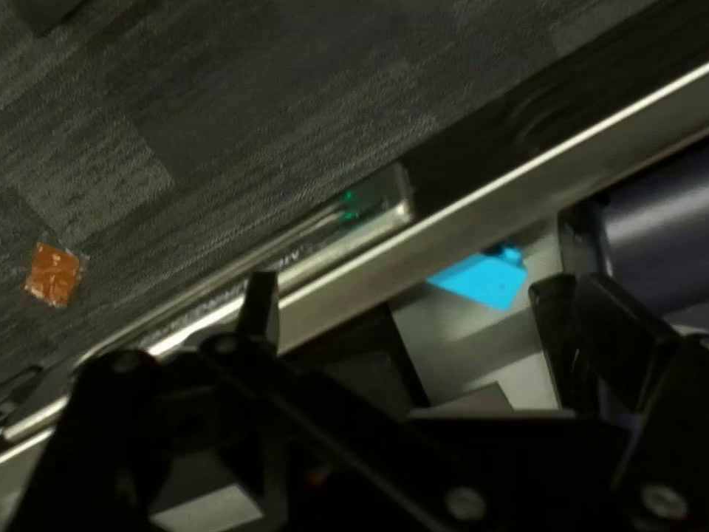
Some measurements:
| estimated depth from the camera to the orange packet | 128.0 cm. |
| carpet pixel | 187,89 |
